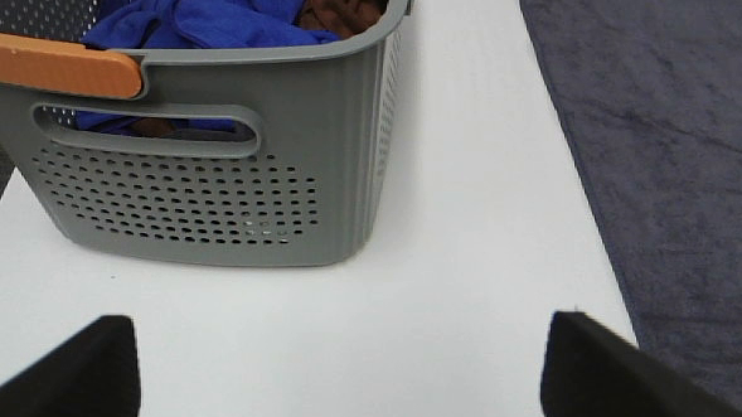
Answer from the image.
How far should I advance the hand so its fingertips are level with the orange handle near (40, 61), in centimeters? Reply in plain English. For the fingertips to be even with the orange handle near (40, 61), the arm must advance 19.3 cm.
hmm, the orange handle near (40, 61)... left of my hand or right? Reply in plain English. To reach the orange handle near (40, 61), the hand has to go left.
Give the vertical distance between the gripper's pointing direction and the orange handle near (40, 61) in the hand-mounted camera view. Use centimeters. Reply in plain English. The gripper's vertical error to the orange handle near (40, 61), expressed in its own frame, is 2.7 cm up.
